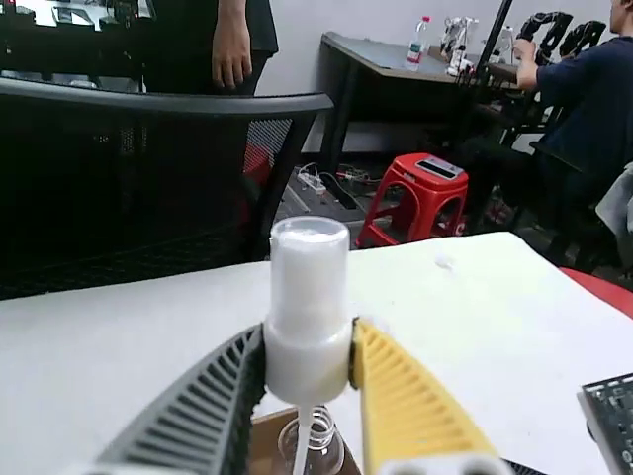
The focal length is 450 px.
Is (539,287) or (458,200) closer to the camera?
(539,287)

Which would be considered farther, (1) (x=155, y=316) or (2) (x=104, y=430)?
(1) (x=155, y=316)

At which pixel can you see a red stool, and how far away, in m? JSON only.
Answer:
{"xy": [421, 193], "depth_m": 1.648}

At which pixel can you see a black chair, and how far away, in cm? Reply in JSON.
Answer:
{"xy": [148, 168], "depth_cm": 55.1}

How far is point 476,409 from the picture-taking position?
1.416 feet

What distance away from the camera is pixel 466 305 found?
565mm

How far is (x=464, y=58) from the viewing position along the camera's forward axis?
6.644ft

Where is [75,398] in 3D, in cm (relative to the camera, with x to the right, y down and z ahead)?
(-20.5, 13.5, 37.8)

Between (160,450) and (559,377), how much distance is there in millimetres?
513

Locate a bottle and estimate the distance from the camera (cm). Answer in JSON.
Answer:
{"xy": [322, 451], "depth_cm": 28.0}

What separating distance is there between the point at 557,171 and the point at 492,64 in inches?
23.37

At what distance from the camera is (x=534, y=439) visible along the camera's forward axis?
0.41 m

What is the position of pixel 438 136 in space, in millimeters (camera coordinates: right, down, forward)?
(593, -505, 2206)

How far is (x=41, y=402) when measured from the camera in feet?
1.21

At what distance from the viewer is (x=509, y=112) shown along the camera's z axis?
182.5 centimetres

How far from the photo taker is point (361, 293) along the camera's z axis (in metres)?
0.55

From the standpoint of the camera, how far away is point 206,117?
50.2cm

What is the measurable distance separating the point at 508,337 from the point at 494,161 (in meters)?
1.35

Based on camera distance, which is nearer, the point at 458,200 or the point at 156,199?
the point at 156,199

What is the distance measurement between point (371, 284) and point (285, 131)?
23.9 centimetres
